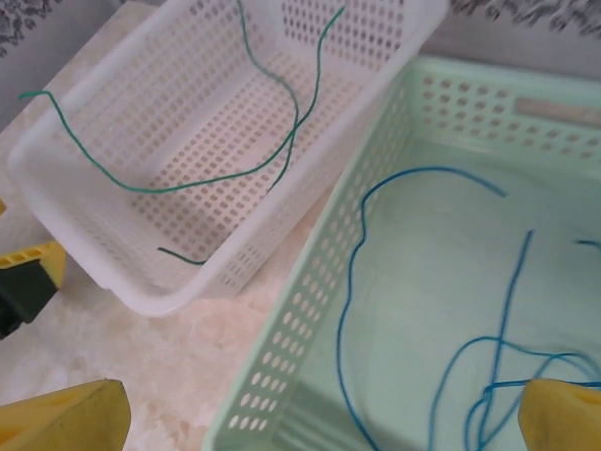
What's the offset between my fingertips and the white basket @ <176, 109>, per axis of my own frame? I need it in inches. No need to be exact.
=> left: 6 inches, then up: 1 inch, then forward: 15 inches
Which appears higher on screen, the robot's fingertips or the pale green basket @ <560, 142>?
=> the pale green basket @ <560, 142>
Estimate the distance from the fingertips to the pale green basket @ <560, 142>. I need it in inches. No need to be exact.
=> 12 inches
